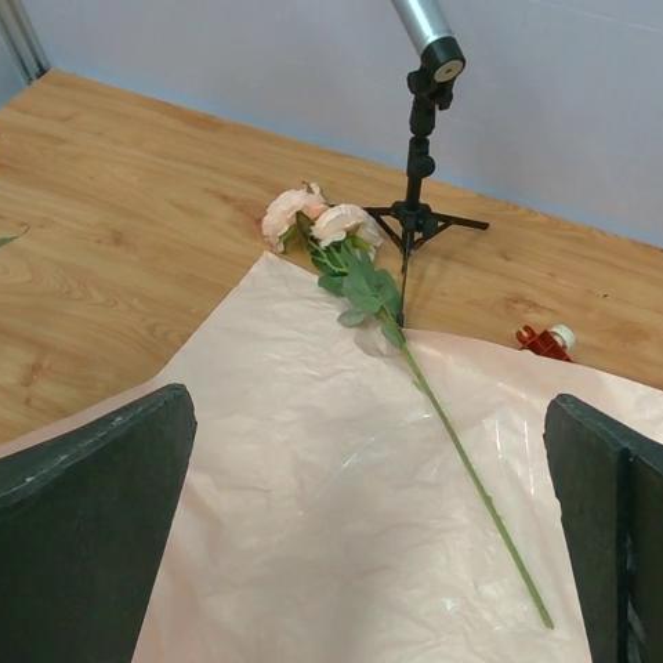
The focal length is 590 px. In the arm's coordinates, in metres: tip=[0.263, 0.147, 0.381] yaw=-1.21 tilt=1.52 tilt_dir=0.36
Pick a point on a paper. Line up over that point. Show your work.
Paper: at (337, 562)
Where the gripper would land: (362, 644)
Offset right in the image ≈ -0.021 m
Offset up in the image ≈ 0.059 m
Image right, in the arm's axes = (cos(yaw), sin(yaw)) = (cos(-1.21), sin(-1.21)) = (0.353, -0.936)
Image up, in the arm's axes = (-sin(yaw), cos(yaw)) = (0.936, 0.353)
Move = offset right × image right + offset up × image up = -0.021 × (0.353, -0.936) + 0.059 × (0.936, 0.353) = (0.048, 0.040) m
New position = tip + move = (0.263, 0.147) + (0.048, 0.040) = (0.311, 0.187) m
Length of the move = √(0.048² + 0.040²) = 0.062 m
Lined up before moving (within 0.02 m)? 0.062 ≥ 0.02, so no
